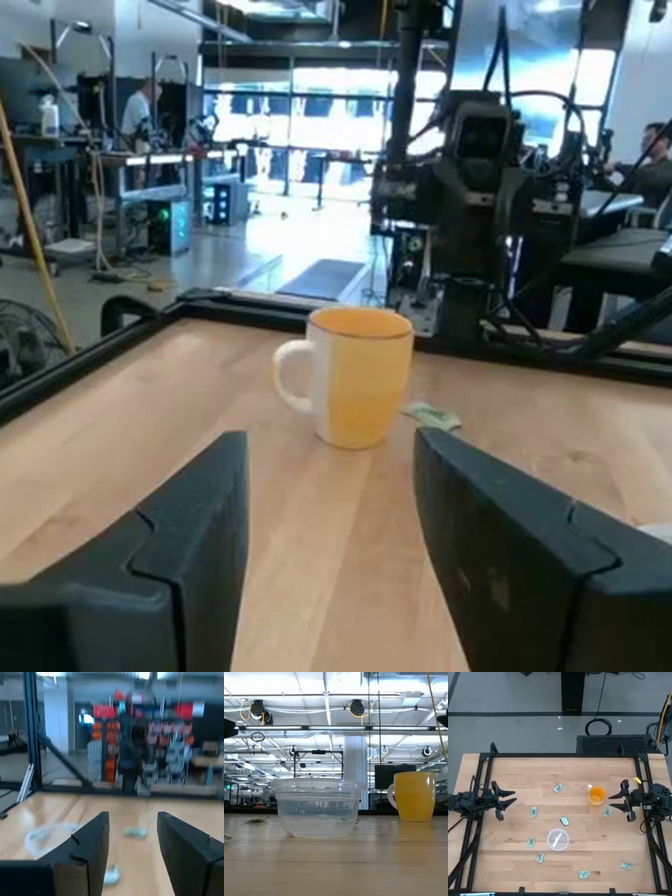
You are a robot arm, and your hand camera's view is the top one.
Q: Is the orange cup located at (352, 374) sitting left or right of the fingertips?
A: right
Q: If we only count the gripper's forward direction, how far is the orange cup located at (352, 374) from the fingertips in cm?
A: 33.7 cm
